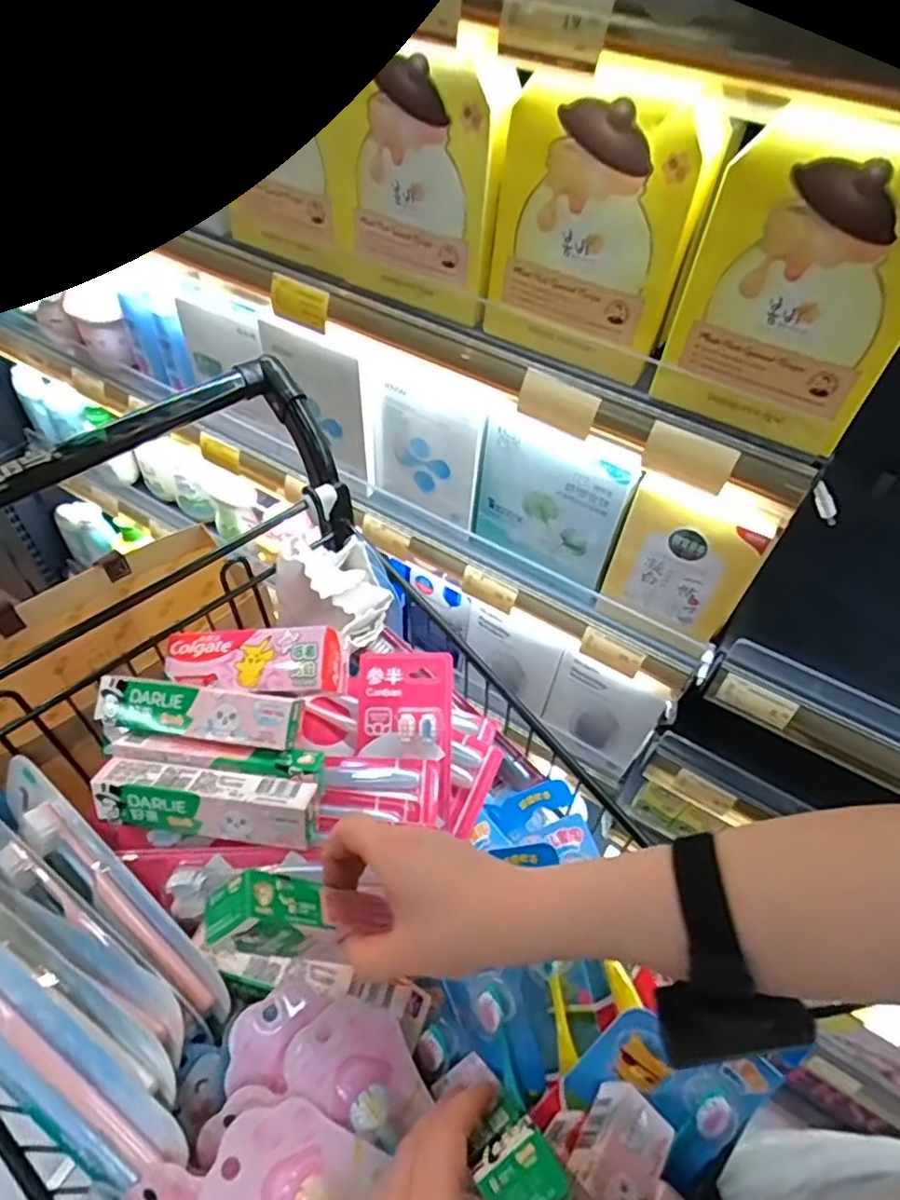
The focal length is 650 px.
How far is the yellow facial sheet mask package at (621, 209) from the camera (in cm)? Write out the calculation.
Edge pixels: (640, 80), (544, 356)
Real size ~ 20.0 cm
Size in pixels = sqrt((640 - 544)**2 + (356 - 80)**2) = 292 px
Depth = focal length * real size / size in pixels = 650 * 20.0 / 292 = 44.5 cm
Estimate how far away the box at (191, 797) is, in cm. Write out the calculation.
Edge pixels: (90, 789), (315, 817)
Real size ~ 15.5 cm
Size in pixels = sqrt((315 - 90)**2 + (817 - 789)**2) = 227 px
Depth = focal length * real size / size in pixels = 650 * 15.5 / 227 = 44.4 cm
